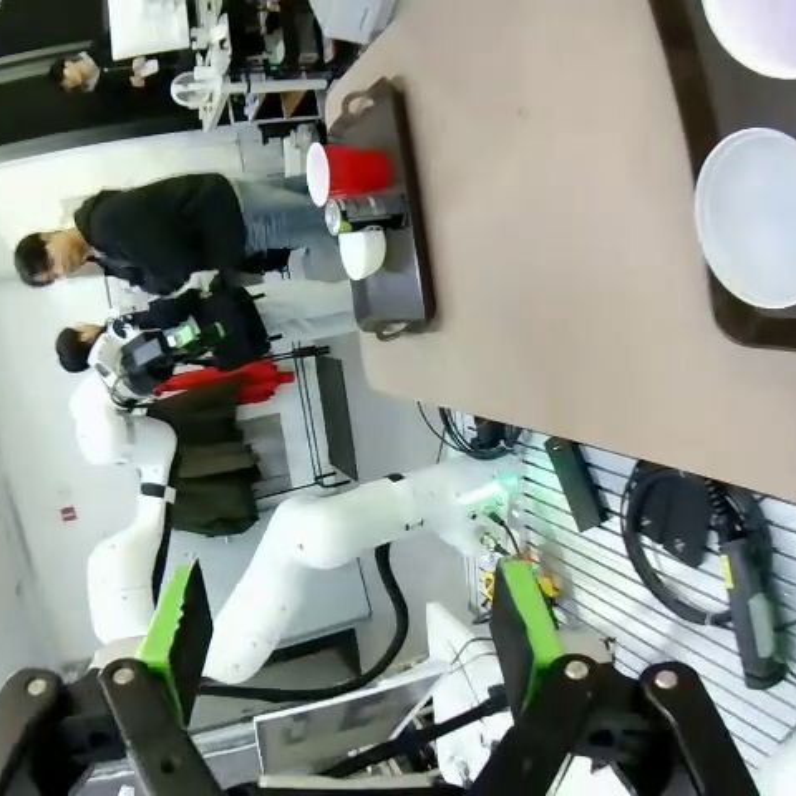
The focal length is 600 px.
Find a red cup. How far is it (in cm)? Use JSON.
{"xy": [342, 173], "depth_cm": 82.5}
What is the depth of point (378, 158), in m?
0.85
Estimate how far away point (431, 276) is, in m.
0.83
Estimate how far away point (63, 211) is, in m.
3.50
